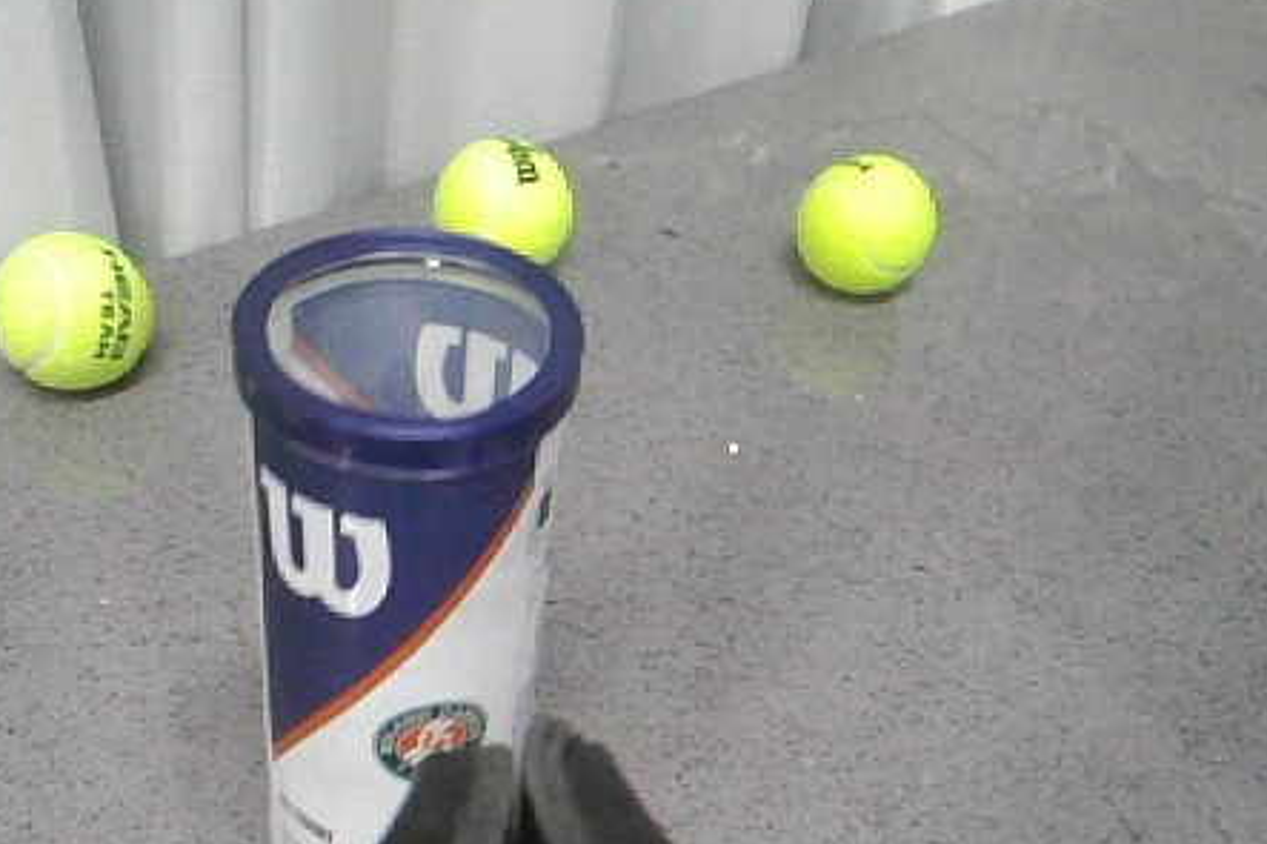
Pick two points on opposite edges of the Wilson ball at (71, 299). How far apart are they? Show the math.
True span ≈ 6.4 cm
Opposite edges: (71, 233), (71, 390)
Span in the image = 390 - 233 = 157 px
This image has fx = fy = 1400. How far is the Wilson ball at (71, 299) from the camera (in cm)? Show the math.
Depth = focal length × true span / span in the image = 1400 × 6.4 / 157 = 57.1 cm
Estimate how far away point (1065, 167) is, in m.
0.824
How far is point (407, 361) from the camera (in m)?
0.320
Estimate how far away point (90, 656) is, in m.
0.499
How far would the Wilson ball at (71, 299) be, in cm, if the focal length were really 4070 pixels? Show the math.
Depth = focal length × true span / span in the image = 4070 × 6.4 / 157 = 165.9 cm
